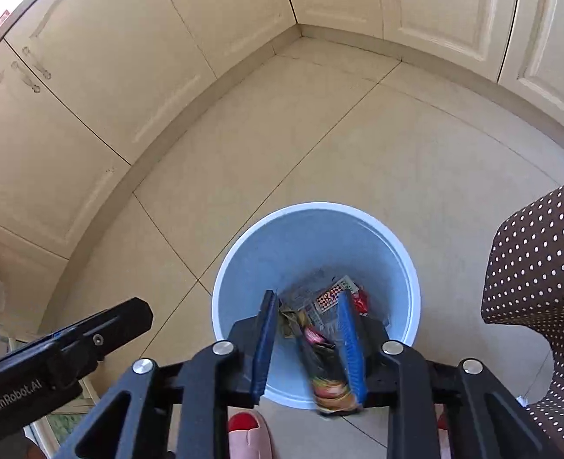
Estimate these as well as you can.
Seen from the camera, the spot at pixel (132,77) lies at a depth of 61.7 cm.
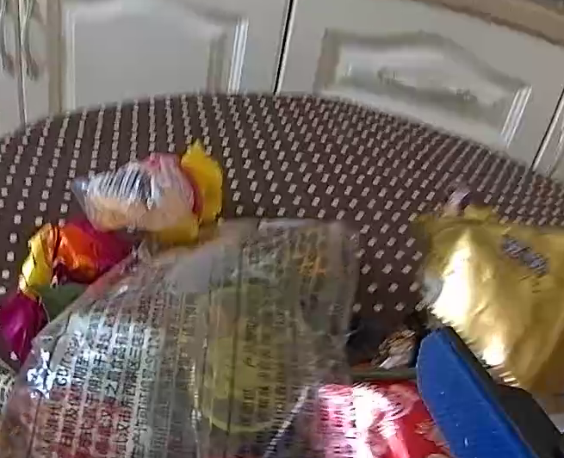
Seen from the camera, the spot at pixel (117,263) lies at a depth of 20.7 cm.
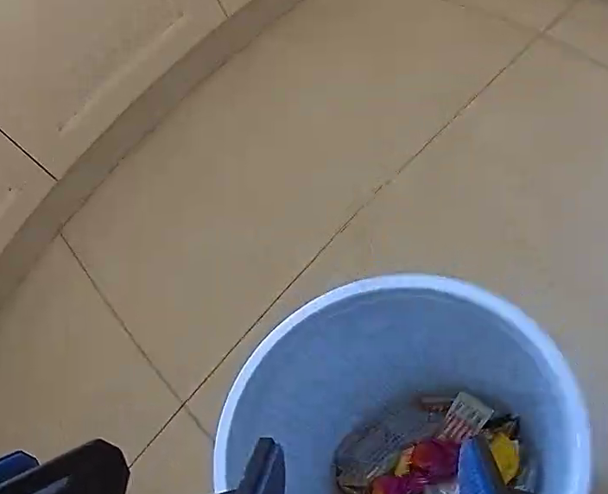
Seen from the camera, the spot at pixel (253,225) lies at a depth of 76.9 cm.
